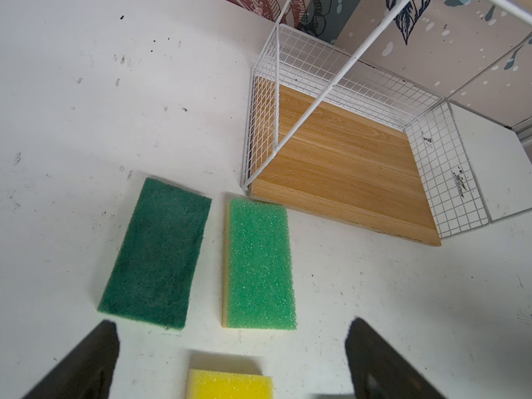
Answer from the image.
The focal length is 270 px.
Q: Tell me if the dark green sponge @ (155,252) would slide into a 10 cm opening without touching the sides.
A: yes
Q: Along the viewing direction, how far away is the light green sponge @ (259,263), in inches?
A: approx. 10.4 in
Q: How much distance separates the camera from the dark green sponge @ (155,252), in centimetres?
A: approx. 23.5 cm
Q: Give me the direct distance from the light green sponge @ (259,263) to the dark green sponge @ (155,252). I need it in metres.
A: approx. 0.100 m
